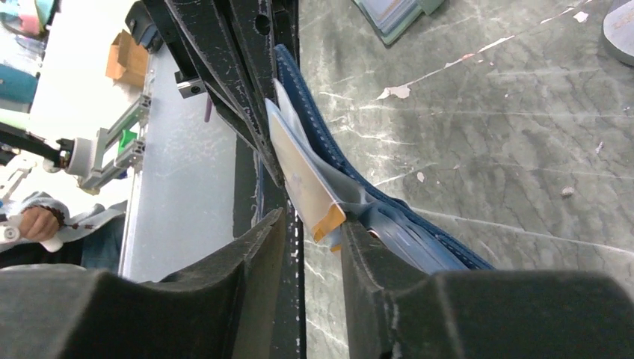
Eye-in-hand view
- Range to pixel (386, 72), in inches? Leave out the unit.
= 11.8
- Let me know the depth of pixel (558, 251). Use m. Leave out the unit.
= 0.187
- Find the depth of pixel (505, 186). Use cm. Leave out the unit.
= 21.2
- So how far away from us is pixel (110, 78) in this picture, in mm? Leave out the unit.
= 2520
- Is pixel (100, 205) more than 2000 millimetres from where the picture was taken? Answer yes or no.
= no
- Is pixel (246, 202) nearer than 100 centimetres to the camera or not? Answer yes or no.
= yes
